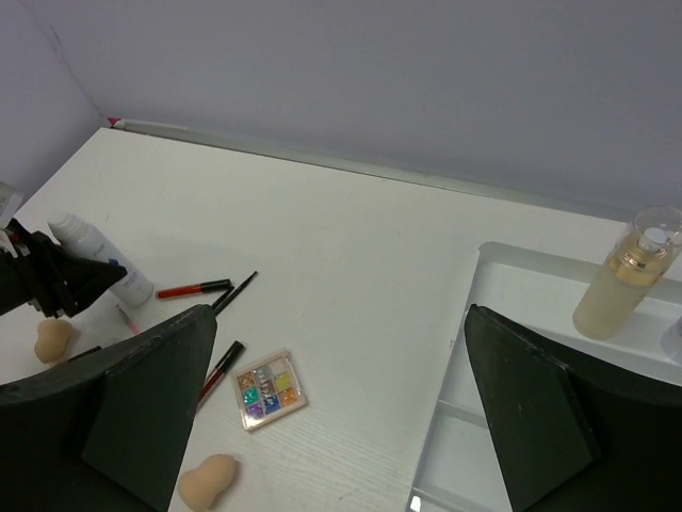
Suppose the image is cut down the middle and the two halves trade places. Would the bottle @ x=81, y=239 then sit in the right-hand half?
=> yes
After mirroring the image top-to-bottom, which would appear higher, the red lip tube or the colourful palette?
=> the colourful palette
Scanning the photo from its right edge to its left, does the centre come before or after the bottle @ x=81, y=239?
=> before
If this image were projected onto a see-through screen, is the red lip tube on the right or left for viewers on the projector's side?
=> left
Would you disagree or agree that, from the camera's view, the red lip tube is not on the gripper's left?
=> disagree
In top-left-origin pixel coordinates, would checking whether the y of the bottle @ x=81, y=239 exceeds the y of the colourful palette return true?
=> no
